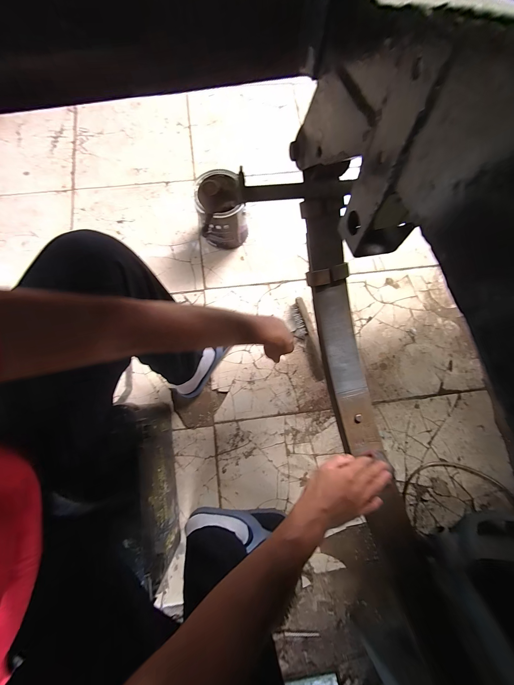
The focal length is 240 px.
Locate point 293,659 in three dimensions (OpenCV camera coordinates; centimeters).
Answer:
(8.1, 70.9, 54.4)

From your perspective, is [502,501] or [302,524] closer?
[302,524]

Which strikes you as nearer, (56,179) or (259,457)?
(259,457)

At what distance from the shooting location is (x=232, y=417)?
2.205 ft

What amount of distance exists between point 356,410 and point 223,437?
36.9 centimetres

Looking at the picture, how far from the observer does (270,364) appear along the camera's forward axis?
0.707 metres

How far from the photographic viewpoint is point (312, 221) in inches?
15.90

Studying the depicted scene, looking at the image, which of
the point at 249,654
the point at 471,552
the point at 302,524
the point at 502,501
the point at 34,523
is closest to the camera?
the point at 249,654

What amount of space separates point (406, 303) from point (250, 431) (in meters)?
0.596

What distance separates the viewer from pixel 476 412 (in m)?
0.665

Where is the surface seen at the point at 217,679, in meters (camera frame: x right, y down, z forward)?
(-0.035, 0.299, 0.216)

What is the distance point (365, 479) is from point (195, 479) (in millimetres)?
433

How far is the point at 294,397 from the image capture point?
27.16 inches

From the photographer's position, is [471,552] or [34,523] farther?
[471,552]

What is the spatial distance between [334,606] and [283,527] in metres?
0.483

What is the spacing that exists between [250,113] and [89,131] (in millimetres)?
541

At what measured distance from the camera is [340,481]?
371mm

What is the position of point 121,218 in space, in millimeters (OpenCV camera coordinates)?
(-426, -388, 763)

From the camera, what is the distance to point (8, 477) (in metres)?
0.238

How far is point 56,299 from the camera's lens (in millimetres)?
215

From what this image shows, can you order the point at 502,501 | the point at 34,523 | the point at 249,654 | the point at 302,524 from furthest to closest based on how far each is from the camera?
the point at 502,501
the point at 302,524
the point at 34,523
the point at 249,654

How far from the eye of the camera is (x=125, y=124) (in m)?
0.813

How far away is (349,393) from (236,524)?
39.9 cm
